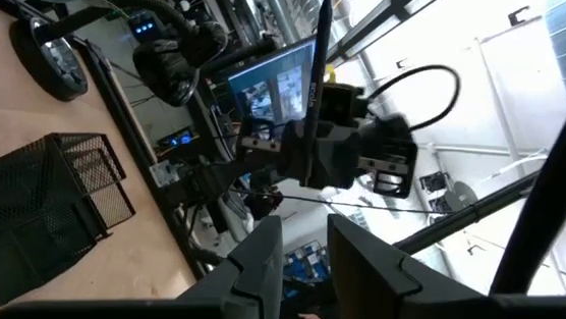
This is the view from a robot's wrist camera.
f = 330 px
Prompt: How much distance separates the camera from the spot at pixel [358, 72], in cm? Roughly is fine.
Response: 511 cm.

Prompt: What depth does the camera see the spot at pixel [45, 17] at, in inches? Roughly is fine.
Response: 20 in.

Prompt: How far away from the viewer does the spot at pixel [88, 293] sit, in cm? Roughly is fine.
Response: 36 cm.

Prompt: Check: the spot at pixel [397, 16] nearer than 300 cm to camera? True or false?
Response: True.

